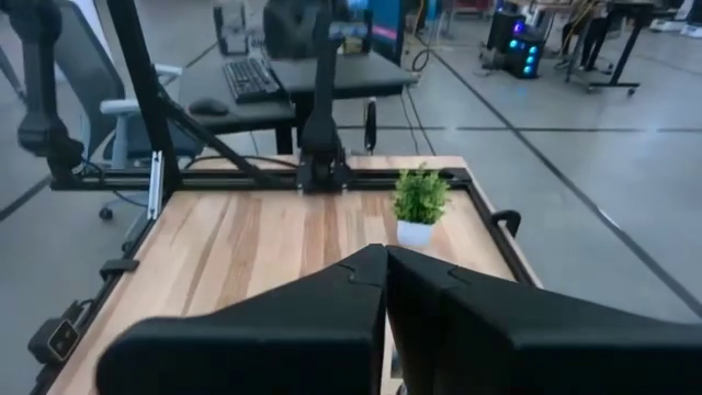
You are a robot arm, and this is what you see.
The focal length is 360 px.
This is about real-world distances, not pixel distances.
Prompt: How far is point <568, 38> from point <474, 155>?
Response: 3.10 m

Prompt: How far is point <468, 60> from point <58, 155>?
Response: 5.36 m

Prompt: How far is point <508, 65> from point <85, 353>?
Response: 5.28 m

Prompt: Compare point <632, 247> with point <58, 155>: which one is closer to the camera?
Response: point <58, 155>

Prompt: If I'm looking through this camera, how far away is point <85, 353>?
Response: 0.51 m

Prompt: How much extra distance from the camera does point <468, 60> have compared with point <474, 155>?
Response: 2.28 m

